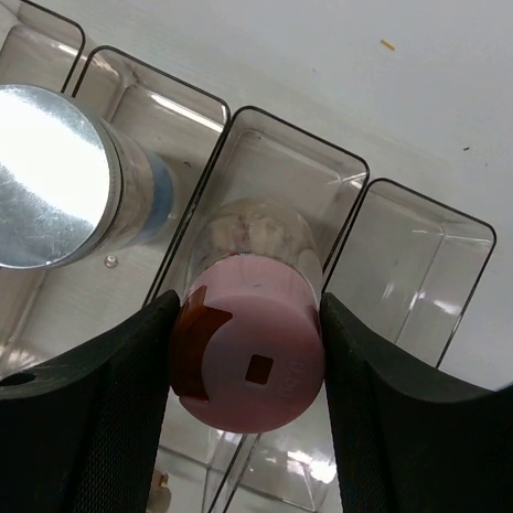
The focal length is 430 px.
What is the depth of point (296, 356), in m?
0.114
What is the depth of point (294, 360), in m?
0.113
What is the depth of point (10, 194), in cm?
13.0
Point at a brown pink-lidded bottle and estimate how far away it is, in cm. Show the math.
Pixel: (247, 352)
Opposite edges: (180, 316), (318, 316)
Span in pixels = 318 − 180 = 138 px
Real span ≈ 3.9 cm
Distance = focal length × real span / span in pixels = 430 × 3.9 / 138 = 12.2 cm
